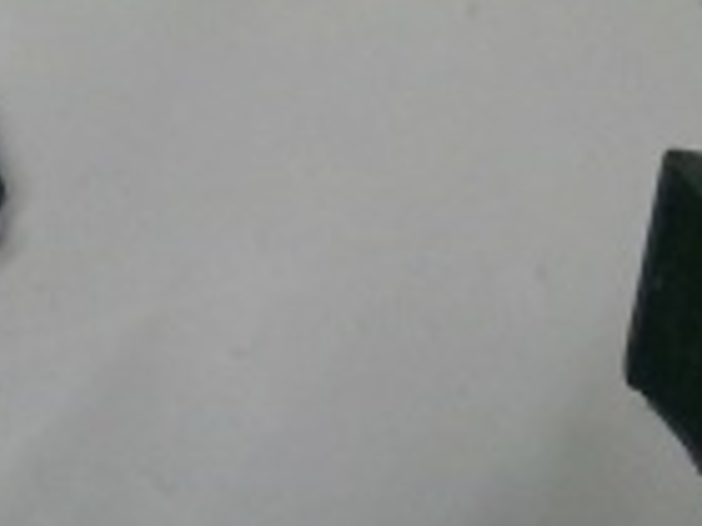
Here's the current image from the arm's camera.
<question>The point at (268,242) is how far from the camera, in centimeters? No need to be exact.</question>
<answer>18 cm.</answer>
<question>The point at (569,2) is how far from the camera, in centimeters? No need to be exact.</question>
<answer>20 cm.</answer>
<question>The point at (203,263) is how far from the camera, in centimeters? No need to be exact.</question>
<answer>18 cm.</answer>
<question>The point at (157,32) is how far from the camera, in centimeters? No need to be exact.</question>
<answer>22 cm.</answer>
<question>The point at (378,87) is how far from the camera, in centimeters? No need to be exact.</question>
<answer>19 cm.</answer>
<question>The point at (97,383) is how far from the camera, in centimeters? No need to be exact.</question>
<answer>17 cm.</answer>
